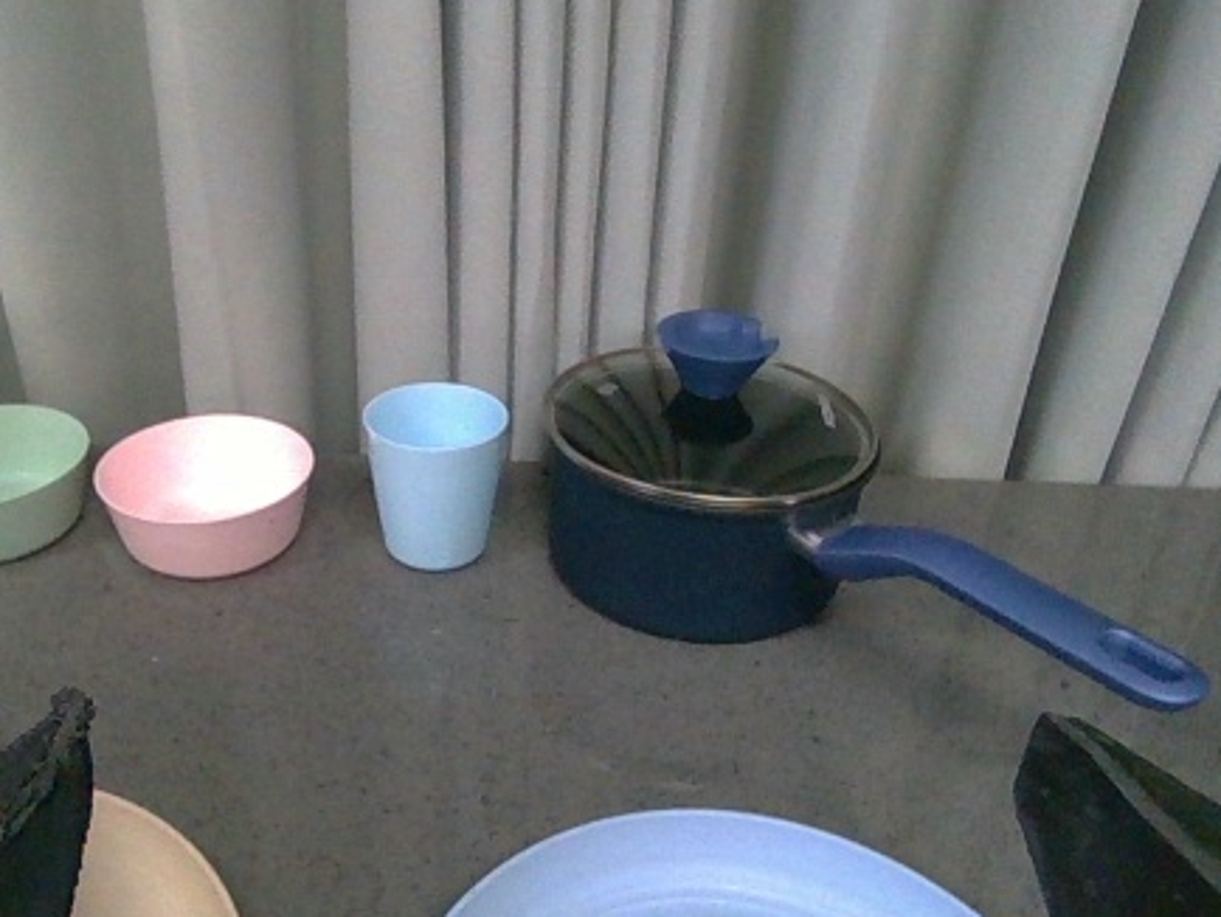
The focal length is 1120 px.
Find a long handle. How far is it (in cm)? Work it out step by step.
Pixel: (1076, 634)
Edges: (832, 530), (1208, 687)
Size in the image = sqrt((1208 - 832)**2 + (687 - 530)**2) = 407 px
Physical size ~ 15.8 cm
Depth = focal length * physical size / size in the image = 1120 * 15.8 / 407 = 43.5 cm
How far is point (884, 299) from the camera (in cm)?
65.9
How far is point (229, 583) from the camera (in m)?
0.591
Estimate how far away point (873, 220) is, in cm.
61.9
